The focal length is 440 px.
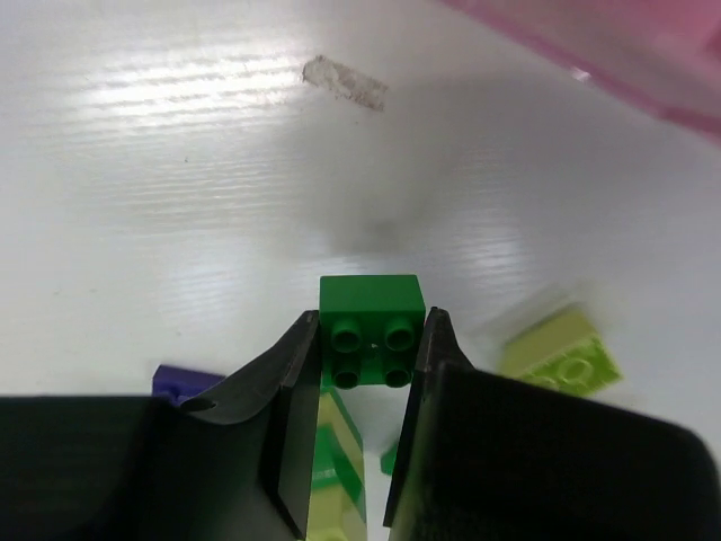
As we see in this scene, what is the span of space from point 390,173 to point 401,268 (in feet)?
0.136

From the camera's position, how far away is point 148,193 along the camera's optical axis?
16.9 centimetres

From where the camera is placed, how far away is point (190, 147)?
161 millimetres

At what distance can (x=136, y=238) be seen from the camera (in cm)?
17.7

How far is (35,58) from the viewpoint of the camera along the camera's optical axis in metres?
0.146

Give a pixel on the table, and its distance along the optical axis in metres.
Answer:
(169, 169), 0.165 metres

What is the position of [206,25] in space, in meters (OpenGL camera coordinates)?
(-0.050, 0.081, -0.143)

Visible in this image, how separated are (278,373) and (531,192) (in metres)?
0.127

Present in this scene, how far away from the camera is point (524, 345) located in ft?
0.653

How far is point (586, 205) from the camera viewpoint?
176mm

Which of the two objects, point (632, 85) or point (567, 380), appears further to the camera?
point (567, 380)

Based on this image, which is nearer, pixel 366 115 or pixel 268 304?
pixel 366 115

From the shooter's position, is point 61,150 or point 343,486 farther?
point 343,486

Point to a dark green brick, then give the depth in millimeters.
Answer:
[372, 307], 136 millimeters

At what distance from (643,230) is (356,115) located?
0.127m

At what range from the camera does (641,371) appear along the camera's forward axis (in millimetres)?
217

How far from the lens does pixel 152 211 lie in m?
0.172

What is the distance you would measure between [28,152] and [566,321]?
0.735 feet

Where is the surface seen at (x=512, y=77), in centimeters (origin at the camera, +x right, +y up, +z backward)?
(5.3, 6.9, -15.3)
